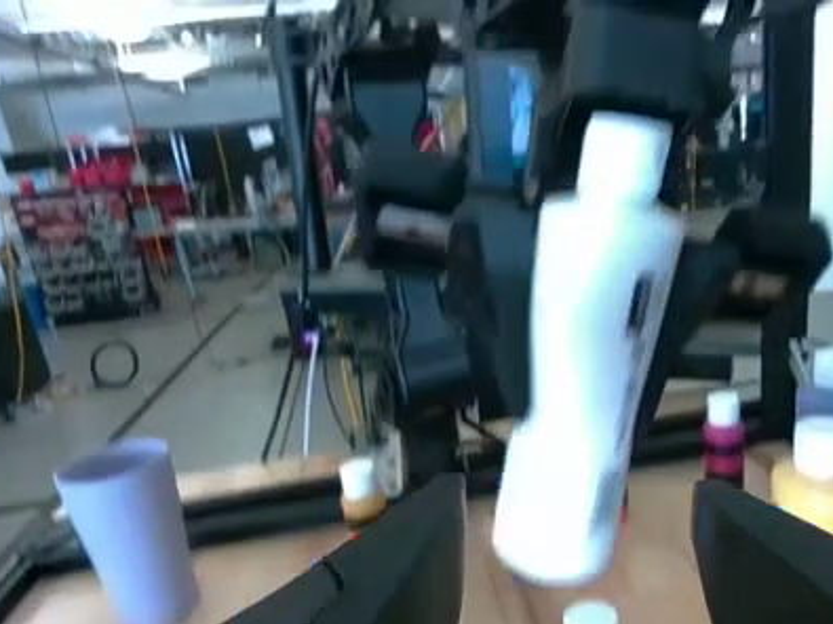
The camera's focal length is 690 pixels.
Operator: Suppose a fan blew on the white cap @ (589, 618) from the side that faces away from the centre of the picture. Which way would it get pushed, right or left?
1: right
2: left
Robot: 2
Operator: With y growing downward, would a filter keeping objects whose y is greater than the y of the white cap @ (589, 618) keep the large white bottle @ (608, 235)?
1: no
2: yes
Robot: 1
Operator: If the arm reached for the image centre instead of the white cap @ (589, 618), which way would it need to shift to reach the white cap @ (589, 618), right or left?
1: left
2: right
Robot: 2
